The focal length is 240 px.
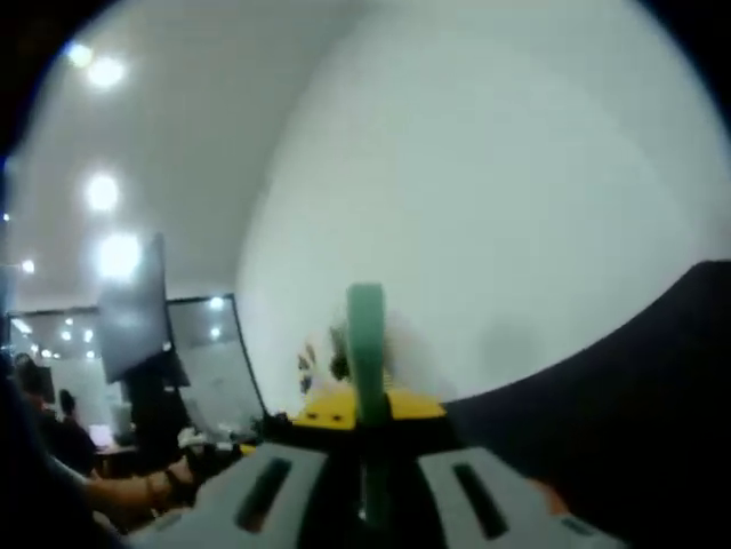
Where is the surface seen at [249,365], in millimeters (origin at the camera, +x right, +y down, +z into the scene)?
(-1354, 956, 2203)

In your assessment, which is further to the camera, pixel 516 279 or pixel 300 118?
pixel 300 118

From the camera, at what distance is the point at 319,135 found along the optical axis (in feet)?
3.12

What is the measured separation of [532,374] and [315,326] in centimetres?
88.6

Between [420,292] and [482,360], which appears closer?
[482,360]

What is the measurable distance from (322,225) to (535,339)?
84.0 cm

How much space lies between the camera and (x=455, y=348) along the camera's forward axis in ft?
1.83

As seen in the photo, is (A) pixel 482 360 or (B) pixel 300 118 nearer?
(A) pixel 482 360

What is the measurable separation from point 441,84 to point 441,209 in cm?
38.1

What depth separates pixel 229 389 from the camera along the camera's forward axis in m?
1.93

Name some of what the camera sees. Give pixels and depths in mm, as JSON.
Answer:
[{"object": "white wall", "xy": [513, 183], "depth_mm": 417}]

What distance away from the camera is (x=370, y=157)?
724mm

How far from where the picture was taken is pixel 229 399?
1866 millimetres

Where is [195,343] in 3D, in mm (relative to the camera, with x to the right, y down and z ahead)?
(-1921, 719, 1967)

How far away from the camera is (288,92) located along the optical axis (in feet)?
3.59

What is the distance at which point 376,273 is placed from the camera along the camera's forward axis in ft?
2.43

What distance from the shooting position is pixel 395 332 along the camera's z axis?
2.294 ft

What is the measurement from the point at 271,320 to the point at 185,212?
44.26 inches
